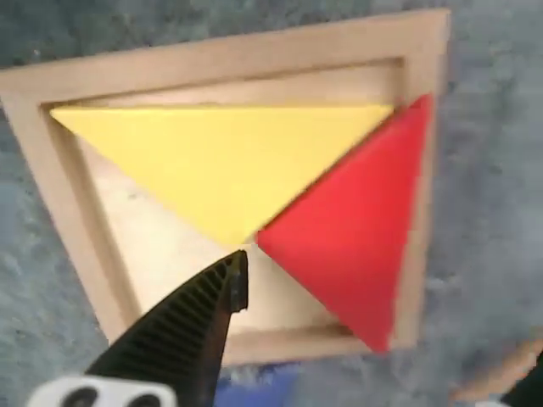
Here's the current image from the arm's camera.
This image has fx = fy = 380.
Of the red triangle at (356, 238) and the square wooden tray at (247, 64), the one nearer the lens is the square wooden tray.
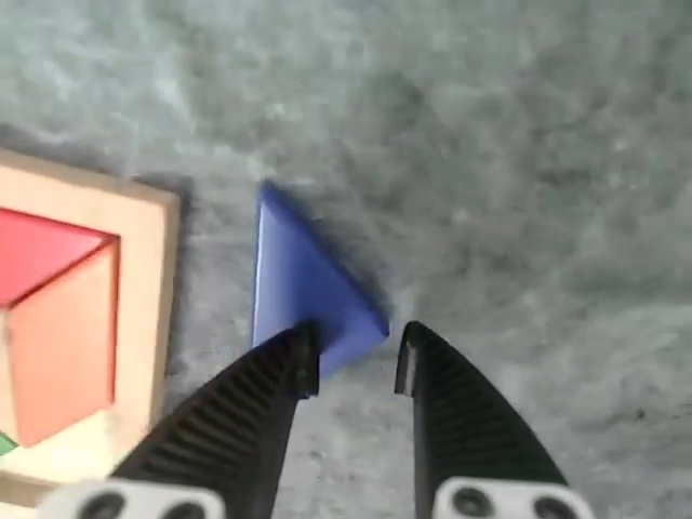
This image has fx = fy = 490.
Of pixel (110, 202) and pixel (608, 29), the one nearer the lens is pixel (608, 29).
